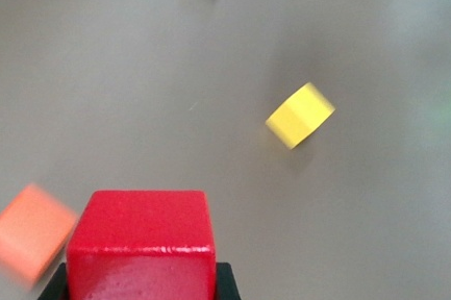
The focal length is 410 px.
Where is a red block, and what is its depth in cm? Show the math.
Pixel: (141, 259)
Endpoints: (69, 280), (215, 280)
Span in pixels = 215 - 69 = 146 px
Physical span ~ 4.9 cm
Depth = focal length * physical span / span in pixels = 410 * 4.9 / 146 = 13.8 cm
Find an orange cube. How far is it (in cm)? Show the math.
Pixel: (25, 239)
Endpoints: (4, 266), (53, 198)
Span in pixels = sqrt((53 - 4)**2 + (266 - 198)**2) = 84 px
Physical span ~ 6.1 cm
Depth = focal length * physical span / span in pixels = 410 * 6.1 / 84 = 29.8 cm
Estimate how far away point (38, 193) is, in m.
0.326
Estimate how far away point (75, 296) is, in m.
0.136
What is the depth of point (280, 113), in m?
0.504
